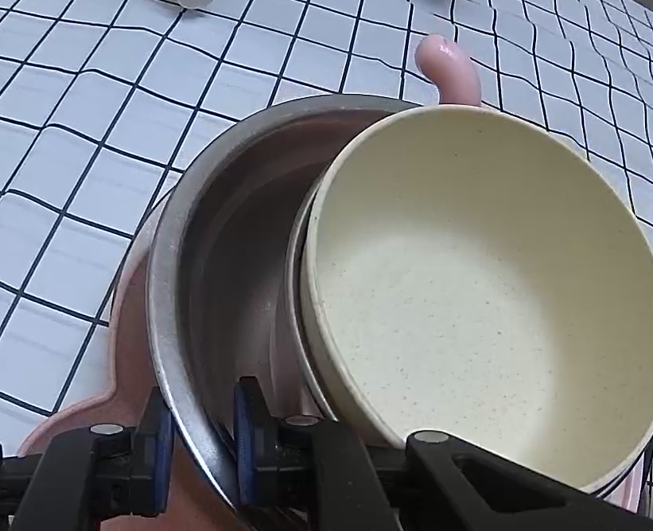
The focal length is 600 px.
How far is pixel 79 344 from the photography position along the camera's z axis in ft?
0.778

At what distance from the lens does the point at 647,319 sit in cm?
16.4

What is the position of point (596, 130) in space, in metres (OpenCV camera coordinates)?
(0.216, -0.101, 0.425)

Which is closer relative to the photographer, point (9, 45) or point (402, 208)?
point (402, 208)

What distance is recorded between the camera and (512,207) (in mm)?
183

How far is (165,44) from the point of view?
0.343 meters

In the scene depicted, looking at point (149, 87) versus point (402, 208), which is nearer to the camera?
point (402, 208)

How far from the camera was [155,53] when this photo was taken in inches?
13.21

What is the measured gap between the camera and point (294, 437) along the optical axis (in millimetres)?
109

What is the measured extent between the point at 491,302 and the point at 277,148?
3.26 inches

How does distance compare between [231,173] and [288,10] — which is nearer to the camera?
[231,173]

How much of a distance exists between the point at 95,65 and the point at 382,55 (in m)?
0.190

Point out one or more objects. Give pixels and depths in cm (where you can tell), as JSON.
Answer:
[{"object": "large round stainless-steel bowl", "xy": [211, 273], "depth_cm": 15.8}, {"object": "pink plate", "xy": [131, 313]}, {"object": "cream speckled round bowl", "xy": [481, 281], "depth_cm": 18.7}]

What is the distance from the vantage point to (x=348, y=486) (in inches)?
3.22

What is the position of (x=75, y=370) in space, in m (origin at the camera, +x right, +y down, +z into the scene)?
(-0.103, 0.045, 0.231)

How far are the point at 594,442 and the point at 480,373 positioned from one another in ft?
0.138

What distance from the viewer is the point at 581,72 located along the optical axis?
46.2 centimetres

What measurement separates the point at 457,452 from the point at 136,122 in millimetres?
267
